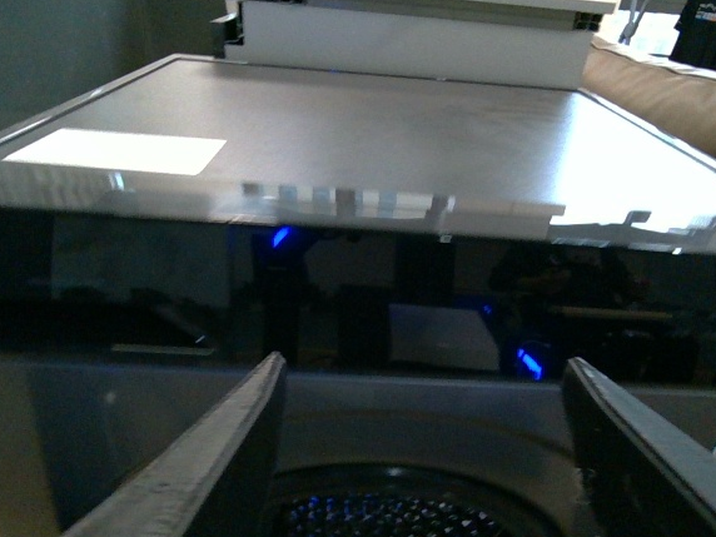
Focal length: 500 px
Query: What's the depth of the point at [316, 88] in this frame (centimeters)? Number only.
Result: 62
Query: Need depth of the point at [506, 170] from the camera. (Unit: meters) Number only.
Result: 0.38
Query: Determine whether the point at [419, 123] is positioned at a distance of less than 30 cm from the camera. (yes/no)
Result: no
